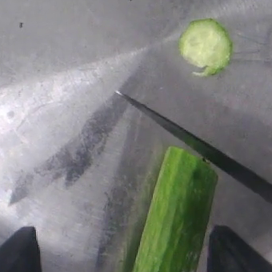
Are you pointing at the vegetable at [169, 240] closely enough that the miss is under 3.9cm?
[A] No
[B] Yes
[B] Yes
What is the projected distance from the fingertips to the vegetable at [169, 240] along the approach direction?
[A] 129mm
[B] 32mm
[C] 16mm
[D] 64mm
[C] 16mm
